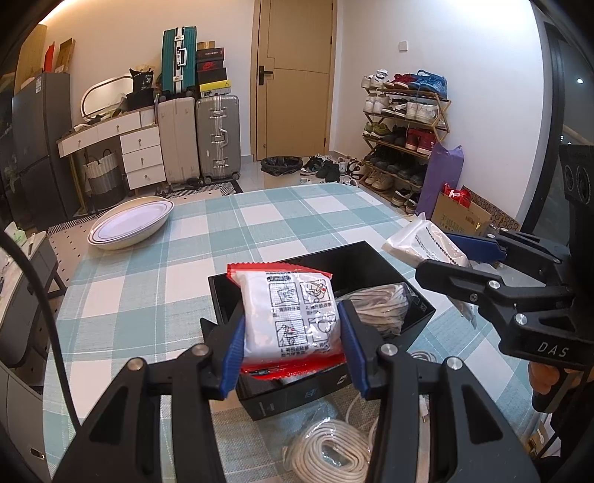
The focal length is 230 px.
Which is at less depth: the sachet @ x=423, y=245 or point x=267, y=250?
sachet @ x=423, y=245
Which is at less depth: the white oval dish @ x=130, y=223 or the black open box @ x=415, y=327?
black open box
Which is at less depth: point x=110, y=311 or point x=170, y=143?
point x=110, y=311
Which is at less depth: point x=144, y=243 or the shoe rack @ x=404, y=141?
point x=144, y=243
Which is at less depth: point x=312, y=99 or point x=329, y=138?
point x=312, y=99
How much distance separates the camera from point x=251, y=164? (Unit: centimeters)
225.2
